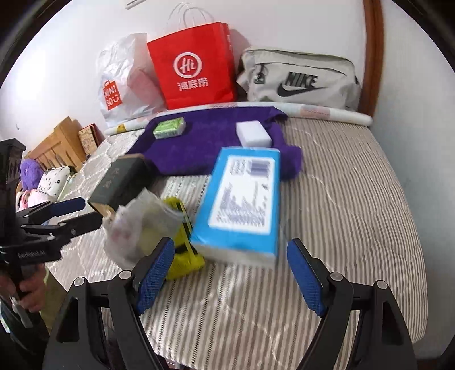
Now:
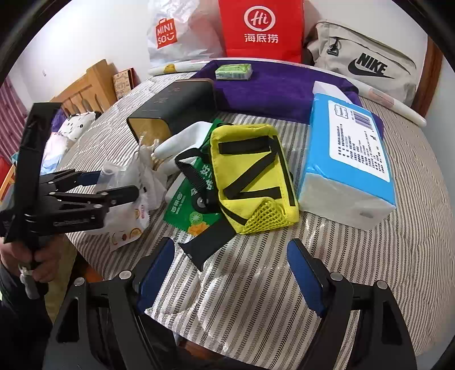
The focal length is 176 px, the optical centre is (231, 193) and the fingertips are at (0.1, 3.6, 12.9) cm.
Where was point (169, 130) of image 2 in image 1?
[115, 211]
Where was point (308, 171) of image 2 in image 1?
[192, 239]
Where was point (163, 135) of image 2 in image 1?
[112, 211]
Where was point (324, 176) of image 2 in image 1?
[202, 243]
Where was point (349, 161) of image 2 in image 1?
[225, 226]
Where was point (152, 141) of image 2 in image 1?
[107, 214]
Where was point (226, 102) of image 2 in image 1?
[158, 171]
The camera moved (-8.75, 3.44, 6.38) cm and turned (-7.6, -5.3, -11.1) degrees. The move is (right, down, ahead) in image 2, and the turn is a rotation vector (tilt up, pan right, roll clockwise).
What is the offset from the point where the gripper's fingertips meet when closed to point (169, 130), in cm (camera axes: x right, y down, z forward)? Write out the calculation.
In image 1: (115, 211)
Lens distortion: too large to triangulate
Estimated depth: about 18.0 cm
Right of the camera: about -6.9 cm
Down from the camera: about -7.1 cm
From the fingertips = (right, down, depth) - fingertips = (-6.9, -7.1, 18.0) - (0.1, 3.6, 12.9) = (-7.0, -10.7, 5.1) cm
Would the fingertips close on that exact spot? no
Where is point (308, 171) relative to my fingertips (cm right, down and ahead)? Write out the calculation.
In image 1: (192, 239)
Lens distortion: too large to triangulate
Estimated depth: about 11.8 cm
Right of the camera: about 5.6 cm
Down from the camera: about -1.6 cm
From the fingertips = (right, down, depth) - fingertips = (5.6, -1.6, 11.8) - (0.1, 3.6, 12.9) = (5.5, -5.2, -1.1) cm
Would the fingertips close on that exact spot? no
